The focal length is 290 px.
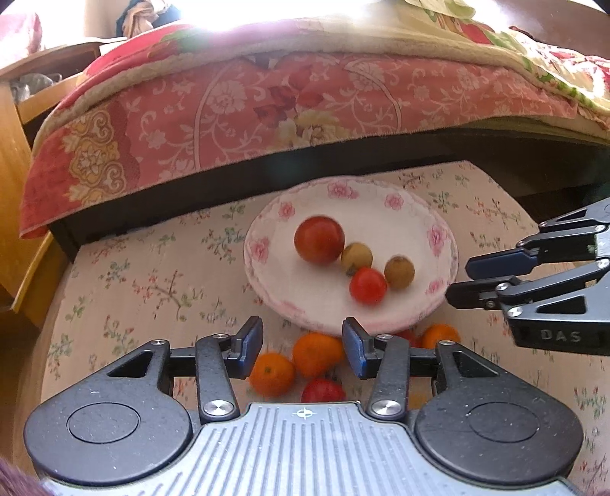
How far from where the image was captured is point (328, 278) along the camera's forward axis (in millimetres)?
242

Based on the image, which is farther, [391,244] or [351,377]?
[391,244]

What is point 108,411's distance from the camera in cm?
4.6

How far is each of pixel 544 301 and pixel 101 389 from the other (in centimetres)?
16.4

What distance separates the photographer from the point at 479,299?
144 millimetres

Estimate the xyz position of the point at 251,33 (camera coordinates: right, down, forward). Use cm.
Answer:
(-5.6, -23.5, 22.8)

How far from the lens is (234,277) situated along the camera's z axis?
25.7cm

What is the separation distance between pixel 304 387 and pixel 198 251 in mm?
175

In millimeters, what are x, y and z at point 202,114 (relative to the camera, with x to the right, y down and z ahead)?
(-110, -156, 268)

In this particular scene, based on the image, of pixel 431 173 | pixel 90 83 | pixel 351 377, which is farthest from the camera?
pixel 431 173

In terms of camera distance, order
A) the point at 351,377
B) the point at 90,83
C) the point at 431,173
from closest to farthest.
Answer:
the point at 351,377 < the point at 90,83 < the point at 431,173

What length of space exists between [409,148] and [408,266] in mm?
205

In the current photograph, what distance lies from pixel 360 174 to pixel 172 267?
0.252 meters

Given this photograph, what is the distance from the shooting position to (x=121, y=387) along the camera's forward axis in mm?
57

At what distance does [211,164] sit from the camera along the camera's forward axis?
0.963 feet

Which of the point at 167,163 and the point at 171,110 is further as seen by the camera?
the point at 167,163

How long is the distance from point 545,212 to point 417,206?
0.570 m

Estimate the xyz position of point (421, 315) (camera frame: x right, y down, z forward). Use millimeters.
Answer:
(80, 39, 181)

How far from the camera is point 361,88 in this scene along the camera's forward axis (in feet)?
0.957

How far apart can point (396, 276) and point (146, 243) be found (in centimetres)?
26.7

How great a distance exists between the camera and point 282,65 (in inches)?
10.40

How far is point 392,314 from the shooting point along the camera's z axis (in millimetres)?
205

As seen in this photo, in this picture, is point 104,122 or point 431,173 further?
point 431,173
